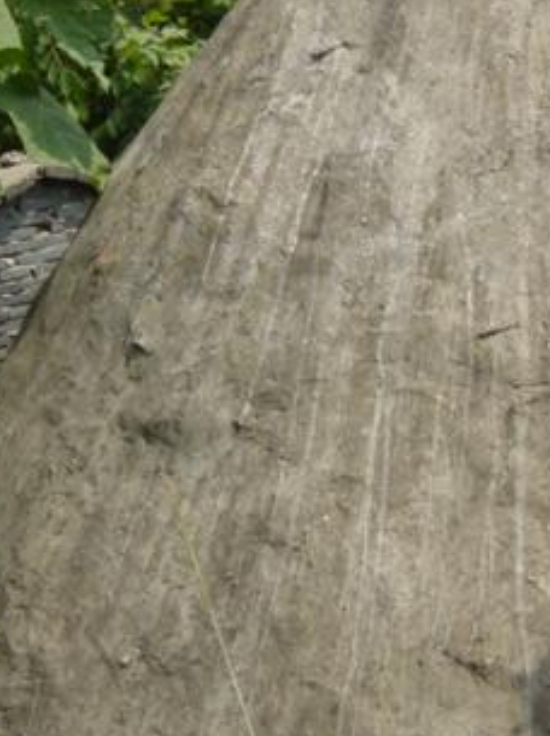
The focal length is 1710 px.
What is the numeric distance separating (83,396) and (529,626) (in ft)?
3.01

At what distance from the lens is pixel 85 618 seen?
2.92 metres

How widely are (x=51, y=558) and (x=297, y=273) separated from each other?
0.65 m

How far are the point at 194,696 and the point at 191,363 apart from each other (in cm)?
57

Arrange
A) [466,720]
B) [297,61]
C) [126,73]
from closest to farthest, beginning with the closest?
[466,720], [297,61], [126,73]

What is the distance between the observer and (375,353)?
2.88m

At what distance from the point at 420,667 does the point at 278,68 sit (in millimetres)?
1157

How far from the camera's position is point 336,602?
2763 mm

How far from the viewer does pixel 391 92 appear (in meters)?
3.06

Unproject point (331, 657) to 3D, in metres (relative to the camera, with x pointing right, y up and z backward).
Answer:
(0.09, -0.46, -2.74)

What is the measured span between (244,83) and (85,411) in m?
0.69

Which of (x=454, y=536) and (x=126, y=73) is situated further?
(x=126, y=73)

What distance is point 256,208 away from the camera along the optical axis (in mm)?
3068

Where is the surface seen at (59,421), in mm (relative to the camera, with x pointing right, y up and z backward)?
(-389, -95, -3115)

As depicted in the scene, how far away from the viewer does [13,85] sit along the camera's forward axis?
331cm

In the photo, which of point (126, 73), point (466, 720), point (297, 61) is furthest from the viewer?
point (126, 73)

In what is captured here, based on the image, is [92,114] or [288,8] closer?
[288,8]

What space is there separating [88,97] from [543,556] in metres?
5.40

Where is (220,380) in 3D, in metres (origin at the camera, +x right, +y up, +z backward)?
(-0.09, -0.02, -2.95)

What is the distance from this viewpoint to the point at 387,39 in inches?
123

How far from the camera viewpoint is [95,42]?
339 centimetres

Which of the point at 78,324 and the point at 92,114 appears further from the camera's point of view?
the point at 92,114

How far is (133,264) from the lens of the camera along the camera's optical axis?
3169 millimetres
